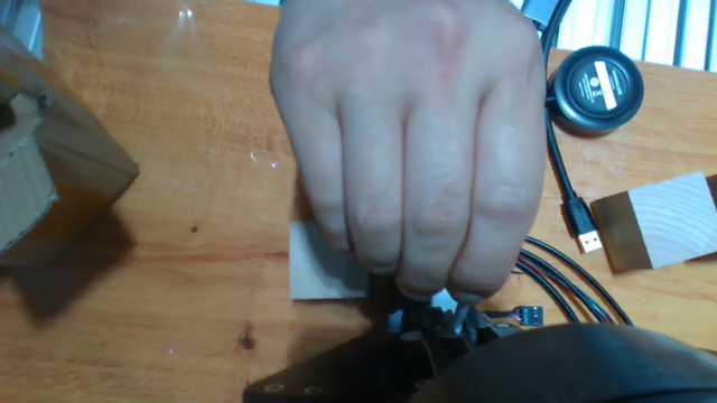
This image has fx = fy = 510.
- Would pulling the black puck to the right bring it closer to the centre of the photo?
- no
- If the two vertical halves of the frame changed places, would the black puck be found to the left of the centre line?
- yes
